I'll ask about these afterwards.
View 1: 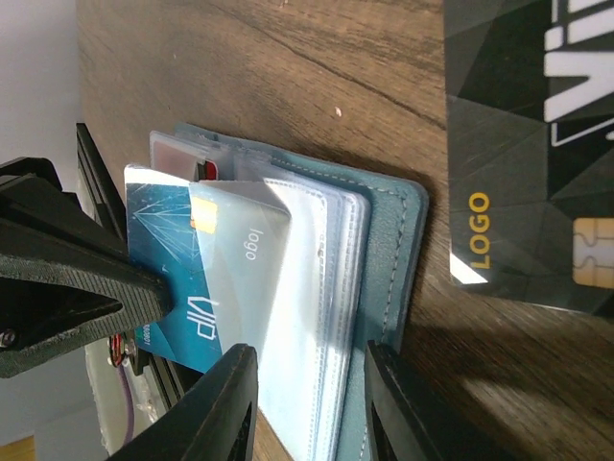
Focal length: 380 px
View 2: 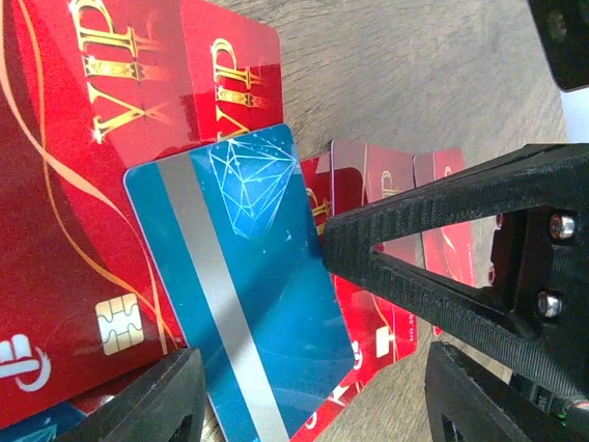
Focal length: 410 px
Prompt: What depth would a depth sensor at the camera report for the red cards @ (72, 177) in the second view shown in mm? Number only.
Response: 79

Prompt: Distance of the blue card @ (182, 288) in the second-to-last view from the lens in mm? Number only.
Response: 130

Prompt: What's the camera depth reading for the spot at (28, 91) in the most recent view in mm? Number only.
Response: 75

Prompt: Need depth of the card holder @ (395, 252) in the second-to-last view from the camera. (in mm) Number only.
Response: 86

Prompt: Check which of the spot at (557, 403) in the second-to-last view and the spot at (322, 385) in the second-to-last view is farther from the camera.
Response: spot at (322, 385) in the second-to-last view

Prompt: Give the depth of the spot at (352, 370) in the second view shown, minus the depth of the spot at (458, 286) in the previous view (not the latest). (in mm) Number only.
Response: 63

